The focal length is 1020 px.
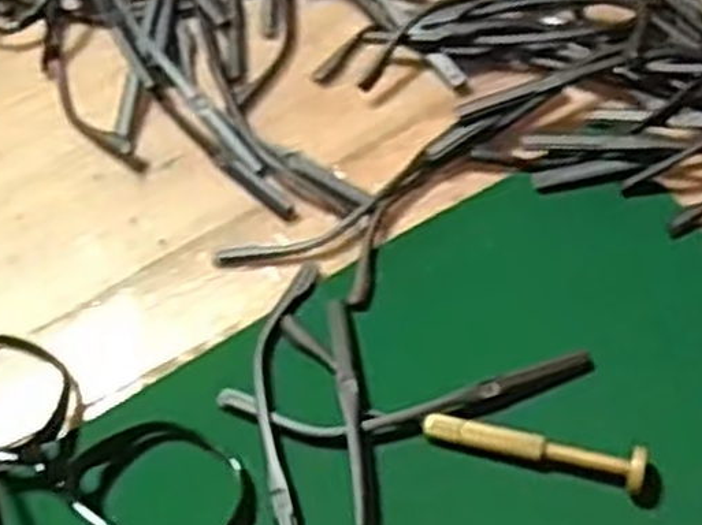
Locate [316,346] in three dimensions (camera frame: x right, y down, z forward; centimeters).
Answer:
(-1.2, 3.1, 37.1)

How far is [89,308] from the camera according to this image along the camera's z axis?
0.39 m

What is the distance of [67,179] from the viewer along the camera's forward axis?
1.397 feet

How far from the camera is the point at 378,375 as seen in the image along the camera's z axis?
0.37 m

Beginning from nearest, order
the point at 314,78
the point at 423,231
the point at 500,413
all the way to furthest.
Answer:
the point at 500,413, the point at 423,231, the point at 314,78

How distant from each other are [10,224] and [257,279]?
10.6 cm

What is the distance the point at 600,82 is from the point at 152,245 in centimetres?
19.3

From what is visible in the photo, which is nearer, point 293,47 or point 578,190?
point 578,190

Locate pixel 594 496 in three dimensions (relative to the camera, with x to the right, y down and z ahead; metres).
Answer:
(0.081, 0.078, 0.335)

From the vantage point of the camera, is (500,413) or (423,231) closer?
(500,413)

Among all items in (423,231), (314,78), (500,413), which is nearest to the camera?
(500,413)

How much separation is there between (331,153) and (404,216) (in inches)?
1.68

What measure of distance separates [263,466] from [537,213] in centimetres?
14.3

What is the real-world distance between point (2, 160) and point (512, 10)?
22.5cm

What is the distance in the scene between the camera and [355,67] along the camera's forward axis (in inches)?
17.35

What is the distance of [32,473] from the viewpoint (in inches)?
13.64

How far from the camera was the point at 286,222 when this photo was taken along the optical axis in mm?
405

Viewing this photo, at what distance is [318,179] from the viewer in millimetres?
407

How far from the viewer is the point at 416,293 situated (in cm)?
38.4

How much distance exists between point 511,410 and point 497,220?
8.0 centimetres

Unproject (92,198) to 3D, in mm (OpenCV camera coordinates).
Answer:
(-104, -26, 419)

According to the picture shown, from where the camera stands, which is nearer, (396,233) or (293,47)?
(396,233)

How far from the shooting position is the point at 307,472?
14.04 inches
